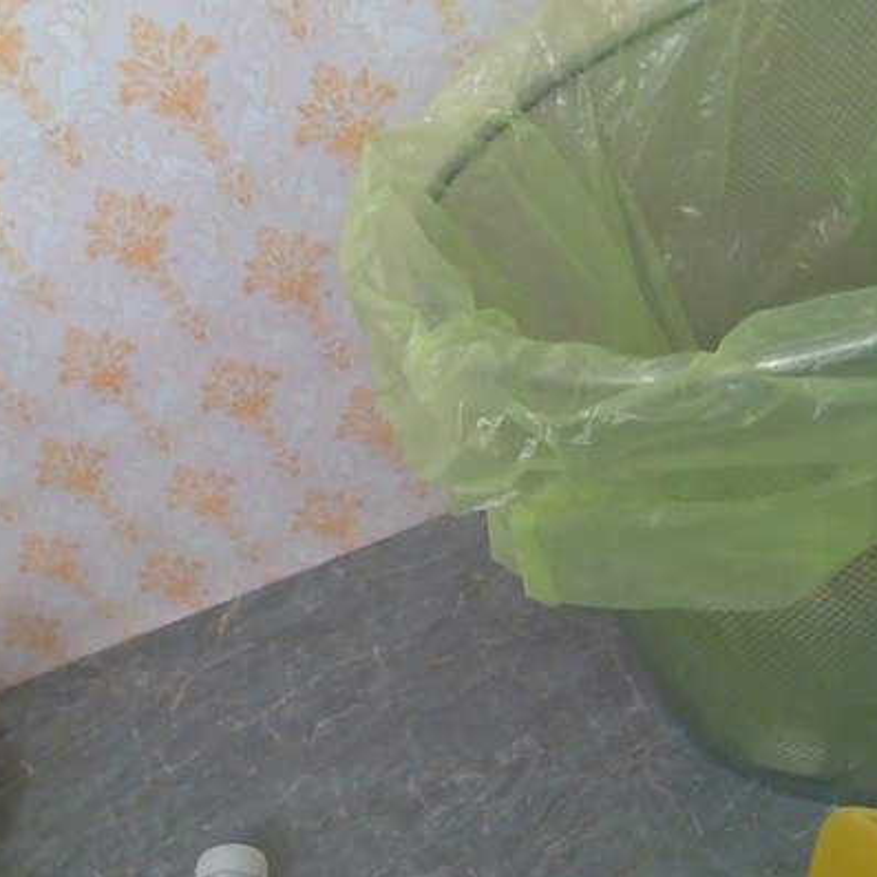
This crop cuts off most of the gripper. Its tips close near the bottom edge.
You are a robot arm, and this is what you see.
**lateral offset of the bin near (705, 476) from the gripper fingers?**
8.6 cm to the right.

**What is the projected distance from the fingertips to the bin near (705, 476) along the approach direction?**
14.2 cm.

